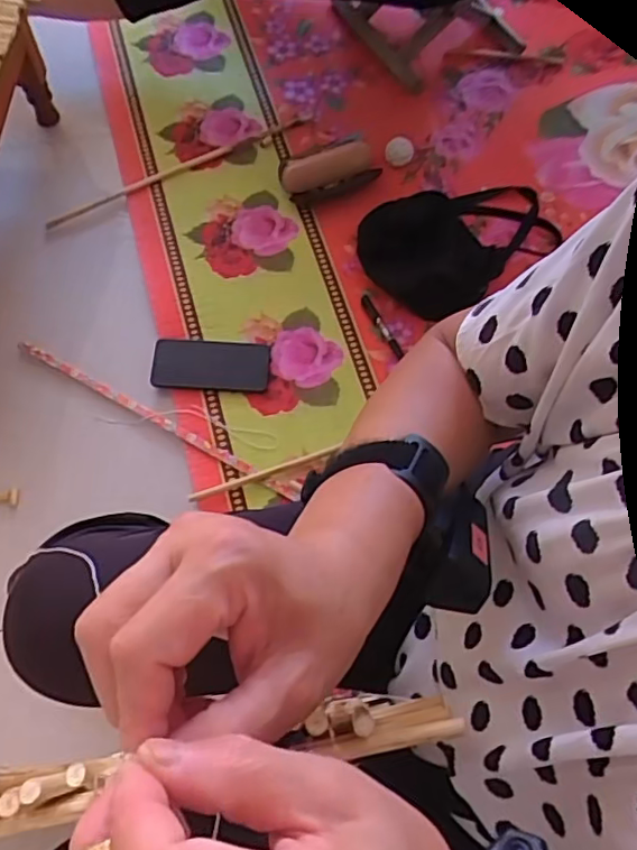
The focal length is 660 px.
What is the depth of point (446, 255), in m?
0.991
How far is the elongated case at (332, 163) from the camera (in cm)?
108.4
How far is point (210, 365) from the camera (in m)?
0.951
